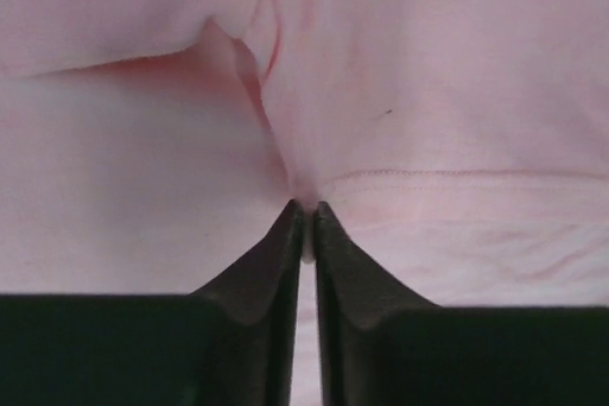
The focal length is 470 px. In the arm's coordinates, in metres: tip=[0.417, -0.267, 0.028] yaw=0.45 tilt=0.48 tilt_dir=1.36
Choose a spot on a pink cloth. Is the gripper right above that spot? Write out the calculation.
Pink cloth: at (436, 49)
Spot straight below the gripper: (298, 197)
Gap right in the picture ~ 0.043 m
Gap up in the picture ~ 0.049 m
Picture right, in the arm's axes = (cos(yaw), sin(yaw)) = (cos(0.45), sin(0.45)) = (0.900, 0.435)
Picture up, in the arm's axes = (-sin(yaw), cos(yaw)) = (-0.435, 0.900)
Move = gap right * picture right + gap up * picture up = 0.043 * (0.900, 0.435) + 0.049 * (-0.435, 0.900) = (0.017, 0.063) m
Goal = tip + move = (0.417, -0.267) + (0.017, 0.063) = (0.434, -0.204) m
Distance to move = sqrt(0.017**2 + 0.063**2) = 0.065 m
Lined up (within 0.02 m)? 0.065 >= 0.02, so no
